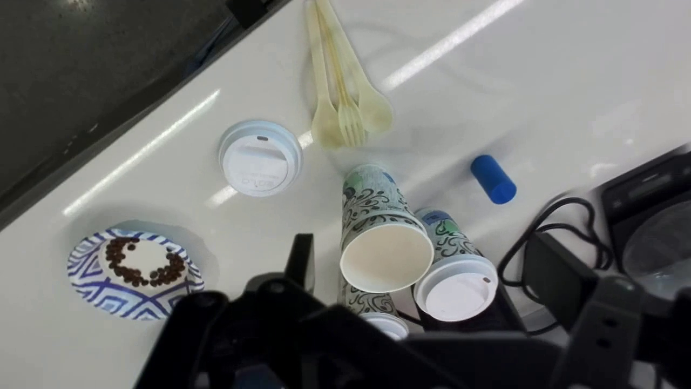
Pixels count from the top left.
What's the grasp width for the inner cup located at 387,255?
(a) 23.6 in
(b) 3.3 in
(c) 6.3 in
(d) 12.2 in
(b)
